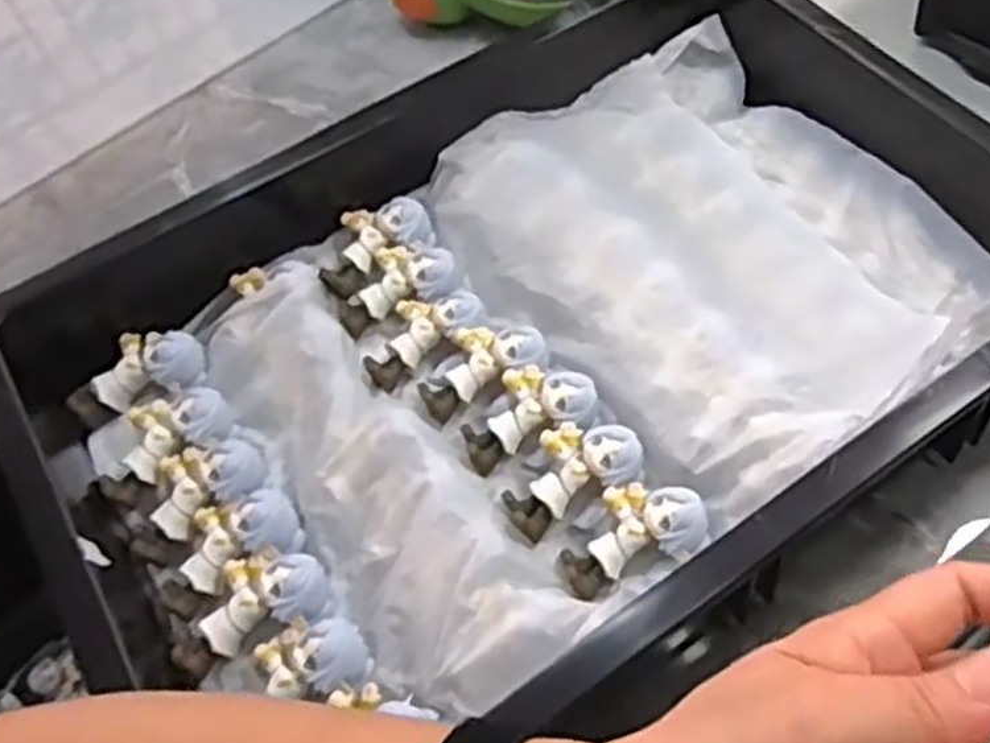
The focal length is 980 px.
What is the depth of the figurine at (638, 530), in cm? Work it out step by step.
Endpoints: (557, 565), (701, 498)
True span ≈ 6.7 cm
Apparent span = √((701 - 557)² + (565 - 498)²) = 159 px
Distance from the camera = focal length × true span / apparent span = 980 × 6.7 / 159 = 41.3 cm
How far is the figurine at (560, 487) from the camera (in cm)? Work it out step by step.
Endpoints: (507, 515), (635, 433)
True span ≈ 6.6 cm
Apparent span = √((635 - 507)² + (515 - 433)²) = 152 px
Distance from the camera = focal length × true span / apparent span = 980 × 6.6 / 152 = 42.6 cm
